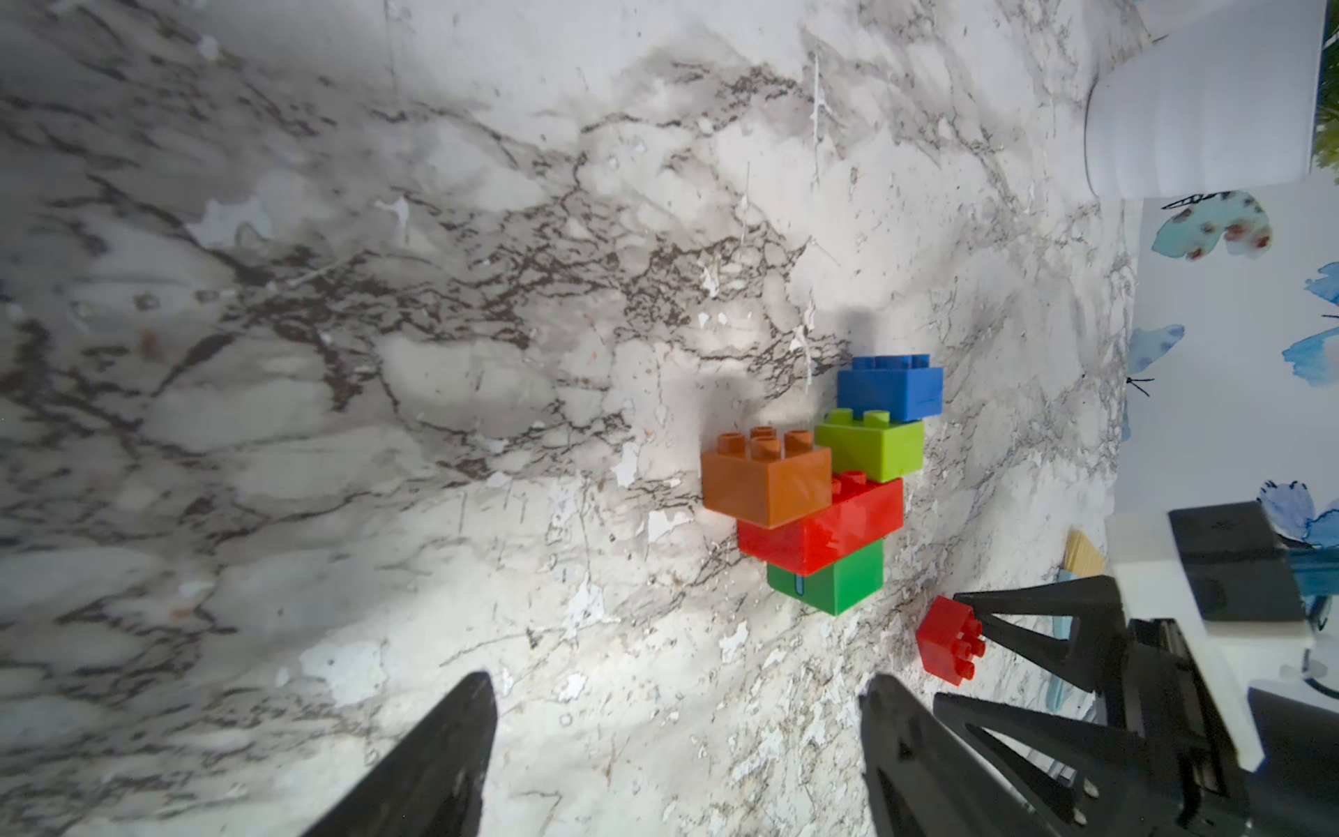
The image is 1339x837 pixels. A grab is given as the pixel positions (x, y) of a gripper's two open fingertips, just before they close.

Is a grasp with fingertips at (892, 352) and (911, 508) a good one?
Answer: No

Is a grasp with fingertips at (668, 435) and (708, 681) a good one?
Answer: No

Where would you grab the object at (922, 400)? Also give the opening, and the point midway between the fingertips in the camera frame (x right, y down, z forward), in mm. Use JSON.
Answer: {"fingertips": [[757, 398], [789, 614]], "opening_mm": 86, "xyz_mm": [38, 31, 182]}

